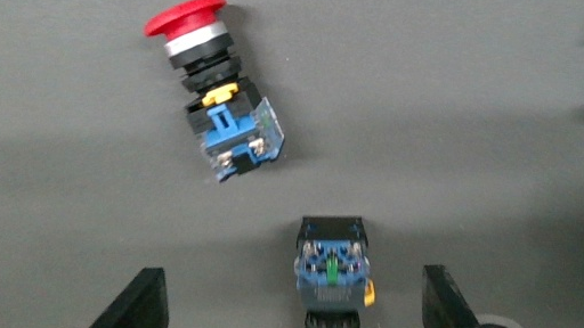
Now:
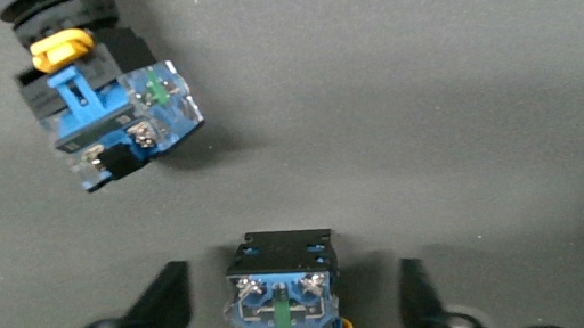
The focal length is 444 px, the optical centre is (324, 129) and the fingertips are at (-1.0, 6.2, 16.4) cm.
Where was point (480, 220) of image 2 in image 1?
[463, 215]
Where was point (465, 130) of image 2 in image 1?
[458, 155]
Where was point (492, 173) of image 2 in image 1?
[472, 184]
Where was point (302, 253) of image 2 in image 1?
[345, 230]
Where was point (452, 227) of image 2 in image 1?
[443, 218]
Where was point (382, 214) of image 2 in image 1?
[398, 207]
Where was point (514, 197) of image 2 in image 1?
[486, 201]
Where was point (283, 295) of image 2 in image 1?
[334, 256]
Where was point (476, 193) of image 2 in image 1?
[461, 196]
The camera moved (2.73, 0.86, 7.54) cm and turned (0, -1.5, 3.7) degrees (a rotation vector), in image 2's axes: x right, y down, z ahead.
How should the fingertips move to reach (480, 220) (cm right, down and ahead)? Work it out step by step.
In image 1: (463, 215)
Lens distortion: small, but the parallax is too slight for a reliable depth
Depth by eye ≈ 15.9 cm
Right of the camera = (x - centre x) · depth / focal length = (480 - 324) · 15.9 / 444 = 5.6 cm
Down from the camera = (y - centre y) · depth / focal length = (220 - 129) · 15.9 / 444 = 3.3 cm
From the fingertips = (right, down, depth) - fingertips = (5.6, 3.3, 15.9) - (-1.0, 6.2, 16.4) = (6.6, -2.9, -0.5) cm
If I closed now, would that point be between the fingertips? no
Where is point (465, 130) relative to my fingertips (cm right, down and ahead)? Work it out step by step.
In image 1: (458, 155)
Lens distortion: small
Without the rotation = (458, 155) rotated by (0, 1.5, -3.7) degrees = (472, 146)
Shift in y = 146 - 130 = 16 px
Pixels from centre = 146 - 129 = 17 px
Depth = (focal length · move down - pixels from centre · move ahead) / shift = (444 · 0.86 - 17 · 7.54) / 16 = (381.84 - 128.18) / 16 = 253.66 / 16 = 15.9 cm
Right of the camera = (x - centre x) · depth / focal length = (465 - 324) · 15.9 / 444 = 5.0 cm
Down from the camera = (y - centre y) · depth / focal length = (130 - 129) · 15.9 / 444 = 0.0 cm
From the fingertips = (right, down, depth) - fingertips = (5.0, 0.0, 15.9) - (-1.0, 6.2, 16.4) = (6.0, -6.2, -0.5) cm
If I closed now, would that point be between the fingertips? no
